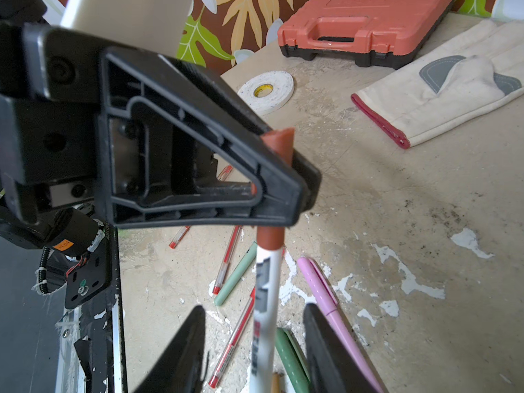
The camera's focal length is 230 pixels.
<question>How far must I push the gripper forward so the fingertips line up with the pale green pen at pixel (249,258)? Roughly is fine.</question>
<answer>About 15 cm along the axis.</answer>
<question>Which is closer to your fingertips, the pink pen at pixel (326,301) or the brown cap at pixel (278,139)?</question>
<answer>It's the brown cap.</answer>
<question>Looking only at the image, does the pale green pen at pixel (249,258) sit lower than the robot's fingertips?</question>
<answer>No.</answer>
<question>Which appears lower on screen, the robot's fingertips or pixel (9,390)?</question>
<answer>Pixel (9,390) is lower in the photo.</answer>
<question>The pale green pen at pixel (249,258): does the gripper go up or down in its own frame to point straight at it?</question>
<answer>It's down in the gripper's frame.</answer>
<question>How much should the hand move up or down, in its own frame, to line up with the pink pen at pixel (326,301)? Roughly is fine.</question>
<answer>It's 11 cm down.</answer>
